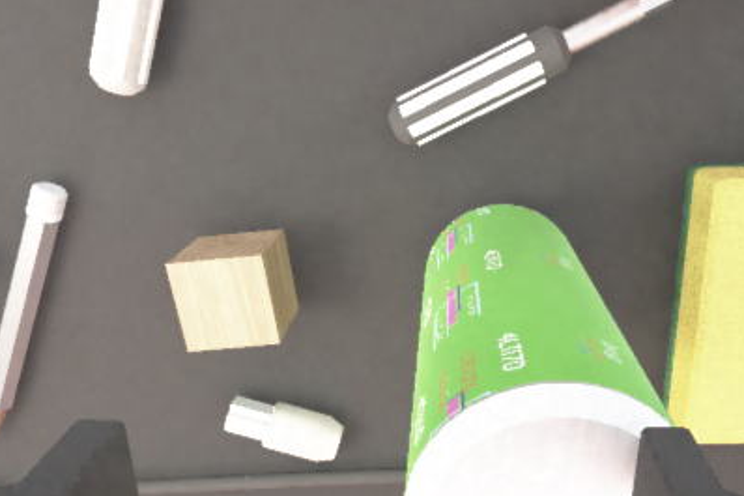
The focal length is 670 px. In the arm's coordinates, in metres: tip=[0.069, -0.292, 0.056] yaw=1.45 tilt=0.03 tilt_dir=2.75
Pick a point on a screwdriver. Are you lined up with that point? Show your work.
Screwdriver: at (513, 70)
Spot straight below the gripper: (419, 233)
Error right in the picture: about 0.030 m
Error up in the picture: about 0.055 m
Picture right, in the arm's axes = (cos(yaw), sin(yaw)) = (cos(1.45), sin(1.45)) = (0.121, 0.993)
Picture up, in the arm's axes = (-sin(yaw), cos(yaw)) = (-0.993, 0.121)
Move = error right * picture right + error up * picture up = 0.030 * (0.121, 0.993) + 0.055 * (-0.993, 0.121) = (-0.051, 0.036) m
New position = tip + move = (0.069, -0.292) + (-0.051, 0.036) = (0.018, -0.256) m
Length of the move = sqrt((-0.051)^2 + 0.036^2) = 0.062 m
Lined up (within 0.02 m)? 0.062 >= 0.02, so no
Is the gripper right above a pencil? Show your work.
Pencil: at (23, 302)
Spot straight below the gripper: (419, 233)
Error right in the picture: about -0.136 m
Error up in the picture: about -0.025 m
Picture right, in the arm's axes = (cos(yaw), sin(yaw)) = (cos(1.45), sin(1.45)) = (0.121, 0.993)
Picture up, in the arm's axes = (-sin(yaw), cos(yaw)) = (-0.993, 0.121)
Move = error right * picture right + error up * picture up = -0.136 * (0.121, 0.993) + (-0.025) * (-0.993, 0.121) = (0.008, -0.138) m
New position = tip + move = (0.069, -0.292) + (0.008, -0.138) = (0.077, -0.430) m
Length of the move = sqrt(0.008^2 + (-0.138)^2) = 0.138 m
Lined up (within 0.02 m)? 0.138 >= 0.02, so no
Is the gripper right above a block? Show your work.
Block: at (234, 291)
Spot straight below the gripper: (419, 233)
Error right in the picture: about -0.056 m
Error up in the picture: about -0.012 m
Picture right, in the arm's axes = (cos(yaw), sin(yaw)) = (cos(1.45), sin(1.45)) = (0.121, 0.993)
Picture up, in the arm's axes = (-sin(yaw), cos(yaw)) = (-0.993, 0.121)
Move = error right * picture right + error up * picture up = -0.056 * (0.121, 0.993) + (-0.012) * (-0.993, 0.121) = (0.005, -0.057) m
New position = tip + move = (0.069, -0.292) + (0.005, -0.057) = (0.074, -0.349) m
Length of the move = sqrt(0.005^2 + (-0.057)^2) = 0.057 m
Lined up (within 0.02 m)? 0.057 >= 0.02, so no
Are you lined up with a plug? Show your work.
Plug: at (286, 427)
Spot straight below the gripper: (419, 233)
Error right in the picture: about -0.048 m
Error up in the picture: about -0.072 m
Picture right, in the arm's axes = (cos(yaw), sin(yaw)) = (cos(1.45), sin(1.45)) = (0.121, 0.993)
Picture up, in the arm's axes = (-sin(yaw), cos(yaw)) = (-0.993, 0.121)
Move = error right * picture right + error up * picture up = -0.048 * (0.121, 0.993) + (-0.072) * (-0.993, 0.121) = (0.066, -0.056) m
New position = tip + move = (0.069, -0.292) + (0.066, -0.056) = (0.135, -0.348) m
Length of the move = sqrt(0.066^2 + (-0.056)^2) = 0.087 m
Lined up (within 0.02 m)? 0.087 >= 0.02, so no
